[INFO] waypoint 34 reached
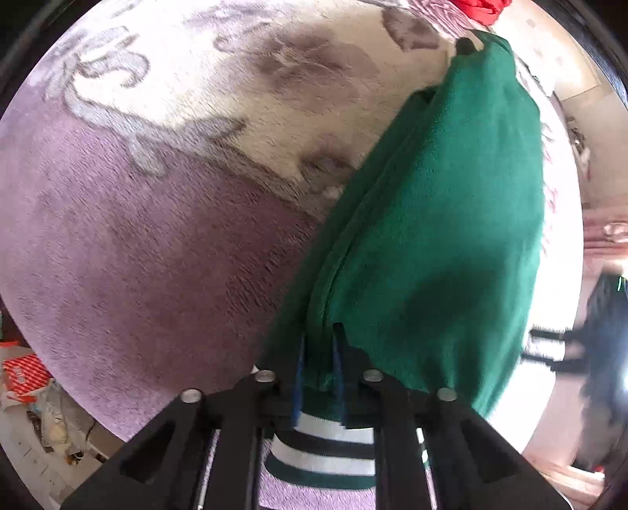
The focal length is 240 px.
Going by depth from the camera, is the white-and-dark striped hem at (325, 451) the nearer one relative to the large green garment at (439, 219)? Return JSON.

{"answer": true}

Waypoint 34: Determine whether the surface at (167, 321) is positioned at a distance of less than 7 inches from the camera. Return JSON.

{"answer": true}

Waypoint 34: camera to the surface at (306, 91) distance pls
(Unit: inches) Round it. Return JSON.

{"answer_in": 7}

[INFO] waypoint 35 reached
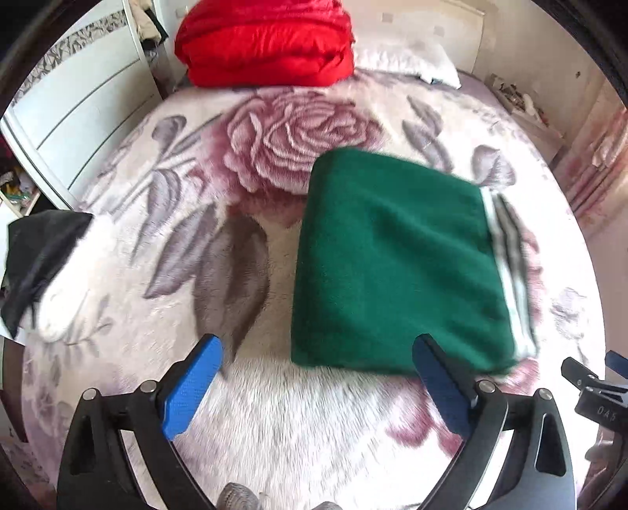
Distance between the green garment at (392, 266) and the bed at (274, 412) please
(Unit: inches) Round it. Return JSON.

{"answer_in": 8}

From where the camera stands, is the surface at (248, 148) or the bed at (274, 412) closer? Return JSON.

{"answer": "bed at (274, 412)"}

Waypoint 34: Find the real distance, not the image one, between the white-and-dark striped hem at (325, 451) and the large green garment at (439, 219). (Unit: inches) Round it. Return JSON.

{"answer_in": 6}

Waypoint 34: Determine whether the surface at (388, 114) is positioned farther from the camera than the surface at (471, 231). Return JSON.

{"answer": true}

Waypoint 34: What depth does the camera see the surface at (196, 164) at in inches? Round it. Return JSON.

{"answer_in": 6}

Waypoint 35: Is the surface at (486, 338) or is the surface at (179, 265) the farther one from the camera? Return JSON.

{"answer": "surface at (179, 265)"}

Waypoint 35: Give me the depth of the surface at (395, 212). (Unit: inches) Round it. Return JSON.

{"answer_in": 10}

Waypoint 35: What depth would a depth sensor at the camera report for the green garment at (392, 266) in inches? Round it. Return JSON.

{"answer_in": 10}

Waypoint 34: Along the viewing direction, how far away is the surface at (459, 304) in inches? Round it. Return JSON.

{"answer_in": 6}

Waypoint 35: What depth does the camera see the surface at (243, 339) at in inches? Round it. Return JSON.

{"answer_in": 11}

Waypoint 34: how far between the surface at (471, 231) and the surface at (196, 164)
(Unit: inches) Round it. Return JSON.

{"answer_in": 8}

